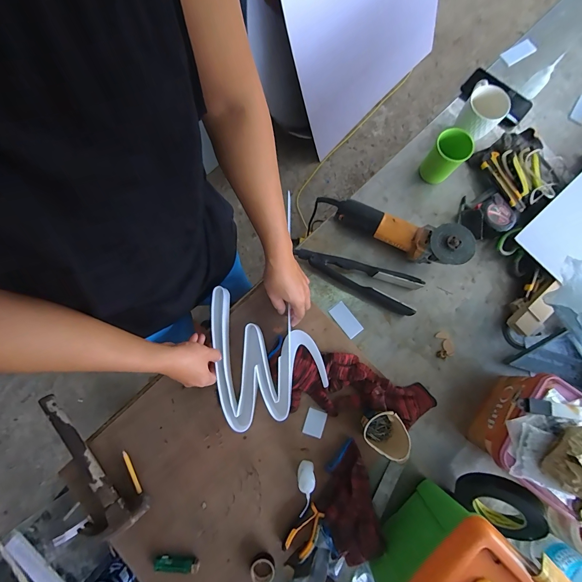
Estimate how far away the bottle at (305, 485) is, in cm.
55.3
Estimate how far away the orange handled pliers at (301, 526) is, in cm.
57.1
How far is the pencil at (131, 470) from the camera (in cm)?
59.0
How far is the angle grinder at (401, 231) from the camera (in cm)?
66.2
